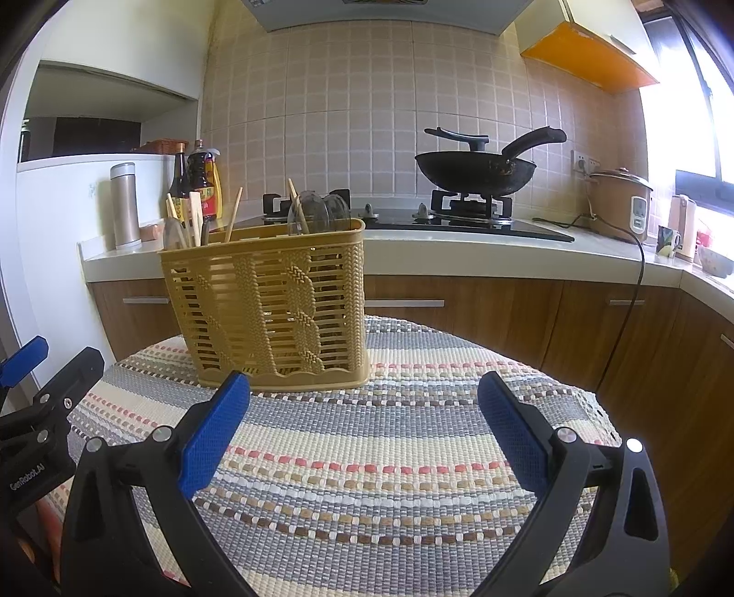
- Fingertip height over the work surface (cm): 9.7
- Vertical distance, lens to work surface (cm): 18.4
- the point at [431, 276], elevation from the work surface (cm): 4.5
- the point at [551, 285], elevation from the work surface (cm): 2.7
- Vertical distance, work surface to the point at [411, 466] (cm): 0.0
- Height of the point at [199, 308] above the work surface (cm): 9.0
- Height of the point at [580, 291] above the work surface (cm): 1.6
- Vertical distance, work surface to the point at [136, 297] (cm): 2.7
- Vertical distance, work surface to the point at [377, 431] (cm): 0.0
